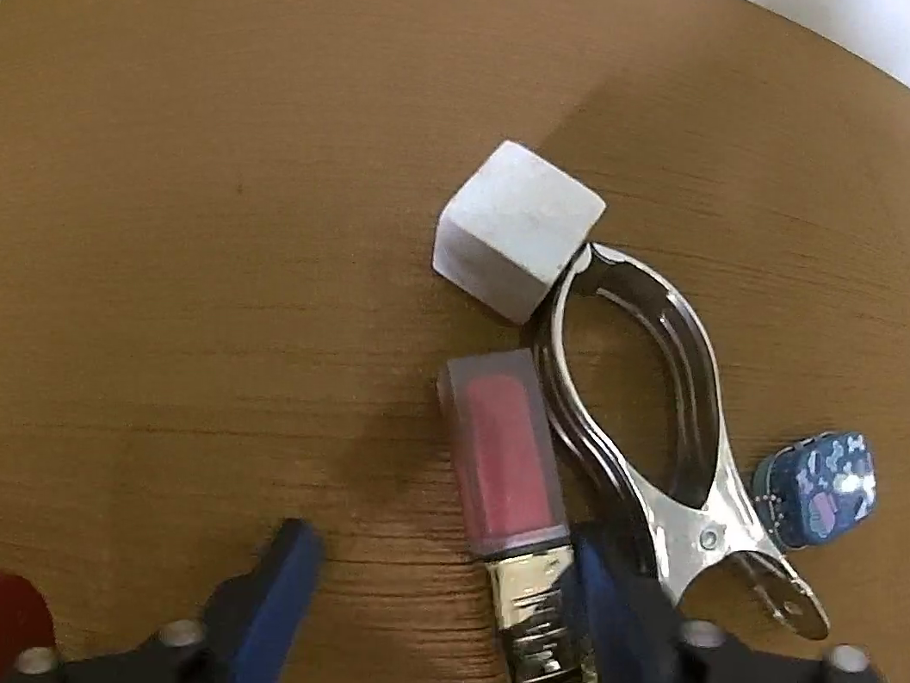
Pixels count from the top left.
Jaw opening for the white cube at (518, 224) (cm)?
3.2 cm.
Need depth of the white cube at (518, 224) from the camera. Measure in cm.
12.4 cm.
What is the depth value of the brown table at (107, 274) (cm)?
13.0 cm.
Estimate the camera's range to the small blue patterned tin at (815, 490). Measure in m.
0.121 m.
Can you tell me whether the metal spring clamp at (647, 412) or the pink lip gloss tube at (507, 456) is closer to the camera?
The pink lip gloss tube.
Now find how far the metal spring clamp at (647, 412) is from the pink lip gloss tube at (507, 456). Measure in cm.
5.2 cm.
